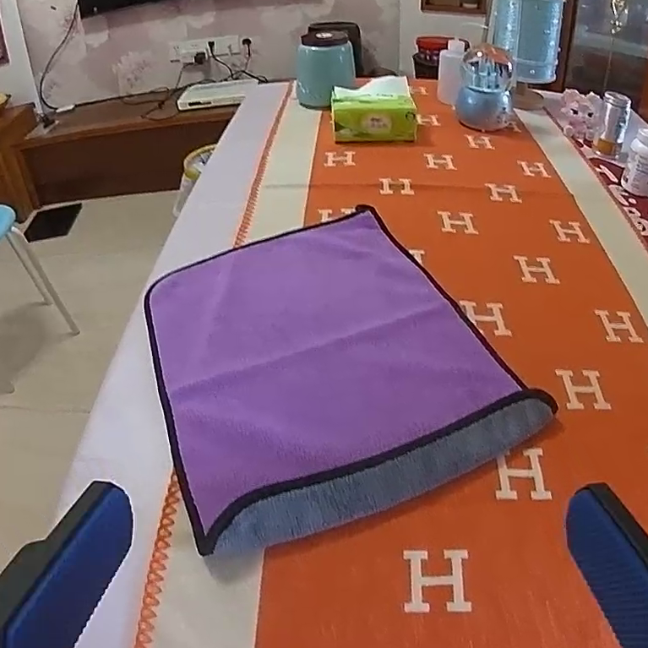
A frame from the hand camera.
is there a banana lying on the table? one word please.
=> no
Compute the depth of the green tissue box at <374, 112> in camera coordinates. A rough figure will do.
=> approximately 76 cm
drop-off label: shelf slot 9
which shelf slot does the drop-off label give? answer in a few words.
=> shelf slot 9
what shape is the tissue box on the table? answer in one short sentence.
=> it's a rectangular box.
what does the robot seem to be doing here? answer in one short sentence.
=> it seems to be folding or spreading out a cloth on the table.
